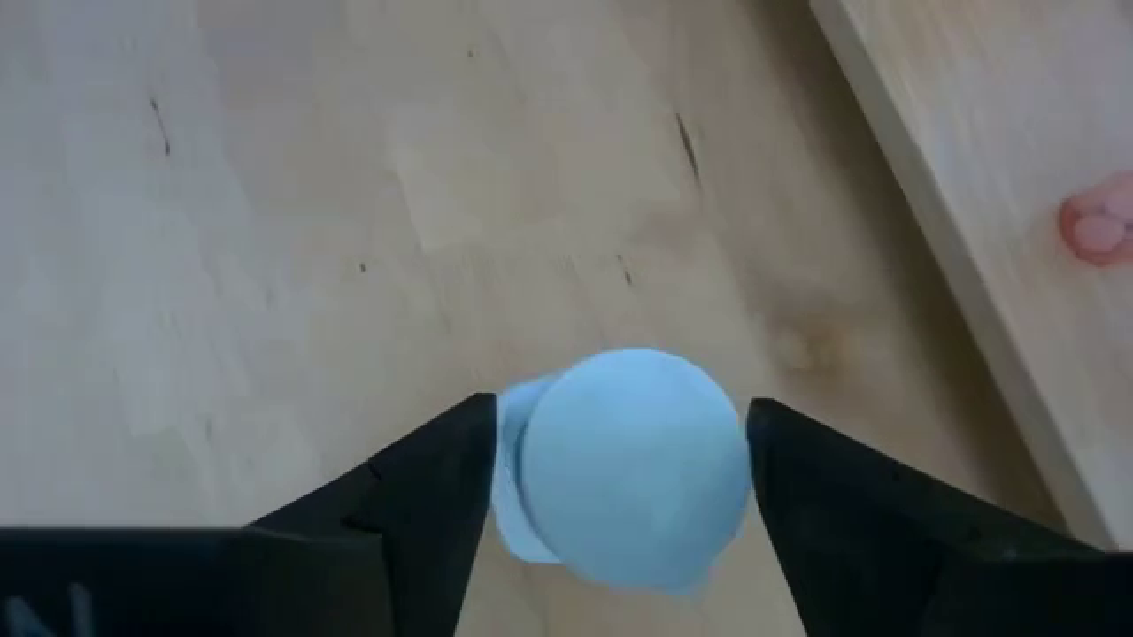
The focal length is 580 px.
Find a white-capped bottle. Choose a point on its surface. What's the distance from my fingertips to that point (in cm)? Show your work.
Where the fingertips would meet: pixel (624, 424), depth ~ 11.0 cm
White-capped bottle: pixel (629, 466), depth ~ 9.3 cm
Ahead = object depth - fingertip depth = 9.3 - 11.0 = -1.7 cm
Right of the fingertips ~ -0.1 cm
Down from the fingertips ~ 0.4 cm
Straight-line distance = sqrt(ahead**2 + right**2 + down**2) = sqrt((-1.7)**2 + (-0.1)**2 + 0.4**2) = 1.7 cm
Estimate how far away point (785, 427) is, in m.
0.088
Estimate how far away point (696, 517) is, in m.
0.093
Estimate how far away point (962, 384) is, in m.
0.196
